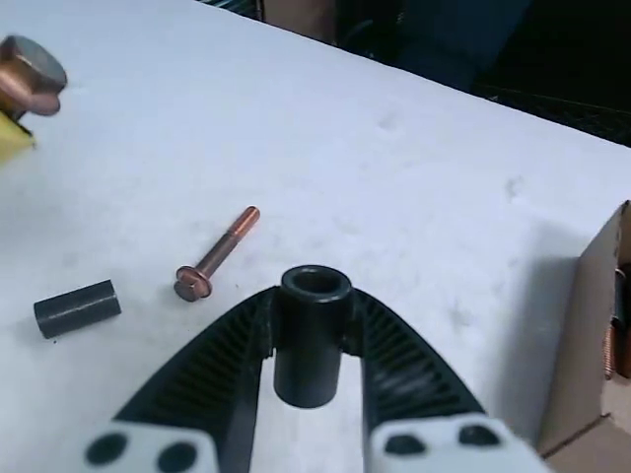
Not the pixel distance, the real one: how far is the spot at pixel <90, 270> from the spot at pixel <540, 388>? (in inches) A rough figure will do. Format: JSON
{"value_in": 9}
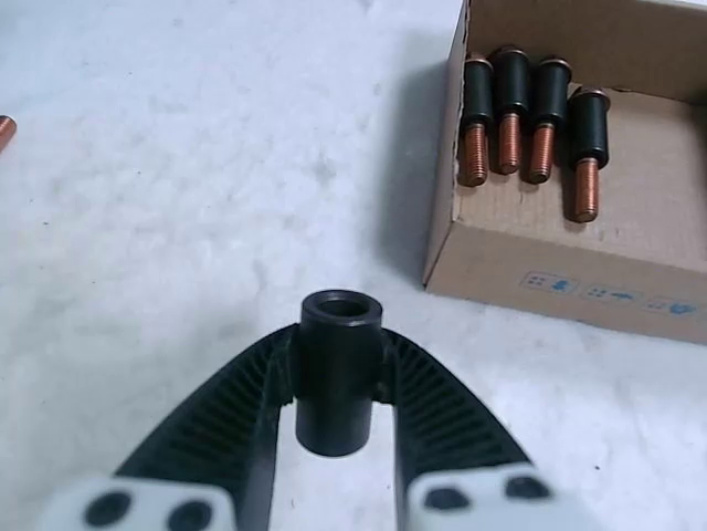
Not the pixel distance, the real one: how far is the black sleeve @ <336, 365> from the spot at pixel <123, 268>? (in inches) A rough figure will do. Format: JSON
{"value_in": 5}
